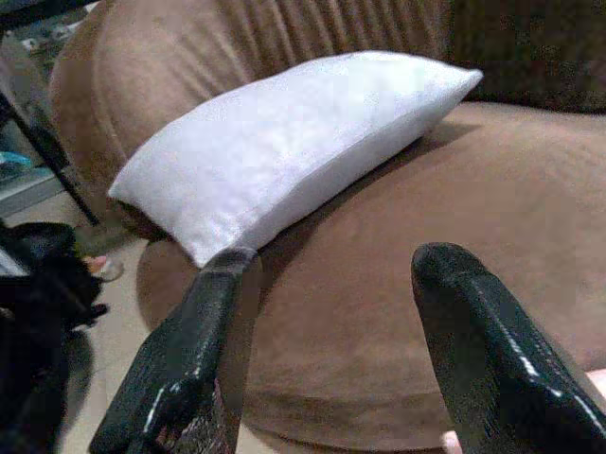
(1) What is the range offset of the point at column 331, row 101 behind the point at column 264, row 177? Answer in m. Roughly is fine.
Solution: roughly 0.06 metres
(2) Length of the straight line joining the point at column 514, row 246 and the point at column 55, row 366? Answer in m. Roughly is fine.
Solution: roughly 0.93 metres
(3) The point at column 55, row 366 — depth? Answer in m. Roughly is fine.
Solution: roughly 0.85 metres
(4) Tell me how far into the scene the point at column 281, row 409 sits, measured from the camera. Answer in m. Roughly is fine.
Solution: roughly 0.40 metres
